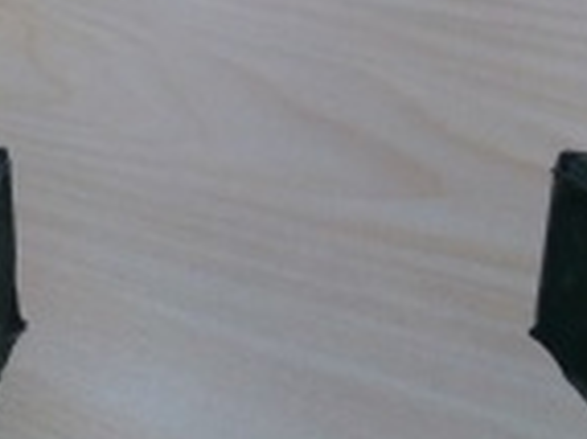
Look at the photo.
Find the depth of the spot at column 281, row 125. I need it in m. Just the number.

0.212

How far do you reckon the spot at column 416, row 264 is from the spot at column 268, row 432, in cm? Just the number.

4.7

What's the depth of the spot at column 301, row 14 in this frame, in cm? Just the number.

23.3

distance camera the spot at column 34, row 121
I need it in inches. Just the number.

8.5

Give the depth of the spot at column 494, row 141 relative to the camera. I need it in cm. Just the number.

20.6

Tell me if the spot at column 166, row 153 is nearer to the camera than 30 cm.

Yes

